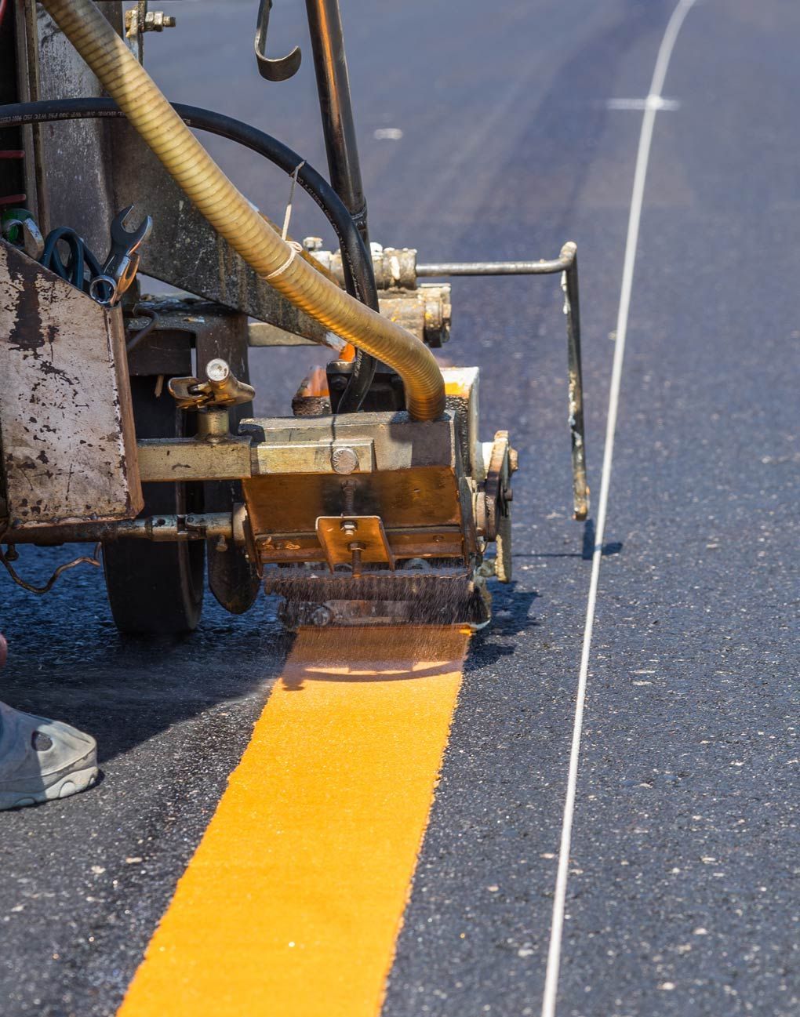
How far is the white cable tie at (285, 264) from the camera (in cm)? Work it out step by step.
Edge pixels: (294, 242), (271, 283)
Real size ≈ 9.5 cm
Size in the image = √((294 − 271)² + (283 − 242)²) = 47 px
Focal length ≈ 2910 px
Depth = focal length × real size ÷ size in the image = 2910 × 9.5 ÷ 47 = 588.2 cm
